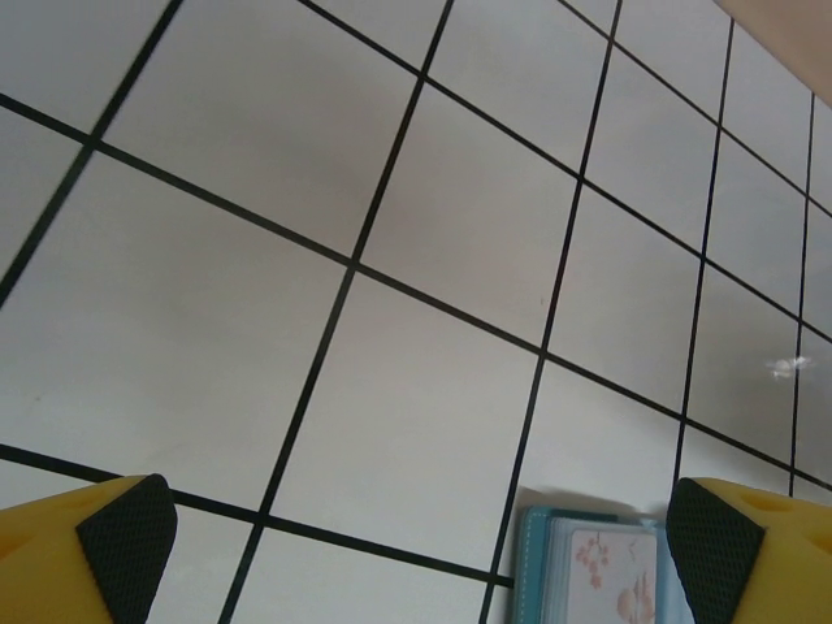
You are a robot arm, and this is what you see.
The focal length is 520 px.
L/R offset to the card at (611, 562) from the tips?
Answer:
8.4 centimetres to the right.
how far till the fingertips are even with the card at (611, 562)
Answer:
8.2 centimetres.
